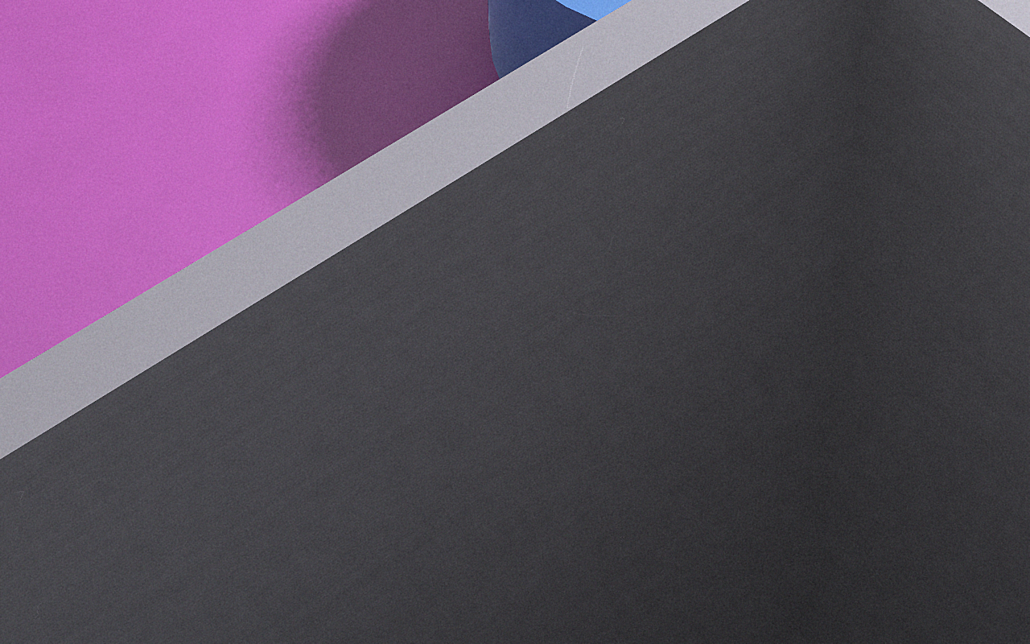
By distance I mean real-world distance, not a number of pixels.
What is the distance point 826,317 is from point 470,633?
3.10 inches

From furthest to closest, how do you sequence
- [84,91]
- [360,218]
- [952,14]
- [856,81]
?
[84,91], [856,81], [952,14], [360,218]

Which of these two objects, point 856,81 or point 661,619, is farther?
point 661,619

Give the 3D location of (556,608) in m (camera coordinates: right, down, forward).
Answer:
(0.007, 0.047, 0.451)

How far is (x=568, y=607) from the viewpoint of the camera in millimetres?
454

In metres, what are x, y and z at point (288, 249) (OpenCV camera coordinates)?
(-0.029, -0.009, 0.352)

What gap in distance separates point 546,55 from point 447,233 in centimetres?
2.9

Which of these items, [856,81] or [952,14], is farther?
[856,81]

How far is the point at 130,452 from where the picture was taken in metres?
0.348

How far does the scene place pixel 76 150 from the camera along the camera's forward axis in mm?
671

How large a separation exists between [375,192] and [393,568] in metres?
0.074

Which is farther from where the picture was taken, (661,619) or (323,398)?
(661,619)

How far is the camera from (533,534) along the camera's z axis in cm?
43.1

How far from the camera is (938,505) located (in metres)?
0.459

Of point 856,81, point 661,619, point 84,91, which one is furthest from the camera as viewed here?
point 84,91

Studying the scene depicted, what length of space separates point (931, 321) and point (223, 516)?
0.407 ft

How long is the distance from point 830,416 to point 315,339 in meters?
0.140

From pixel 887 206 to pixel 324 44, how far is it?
0.962 ft

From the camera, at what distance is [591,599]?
0.457 meters

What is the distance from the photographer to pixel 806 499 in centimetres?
48.9

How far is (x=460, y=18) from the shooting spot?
0.697 metres

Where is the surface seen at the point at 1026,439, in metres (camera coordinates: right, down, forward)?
(0.080, 0.018, 0.427)

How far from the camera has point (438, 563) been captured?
41.6 centimetres
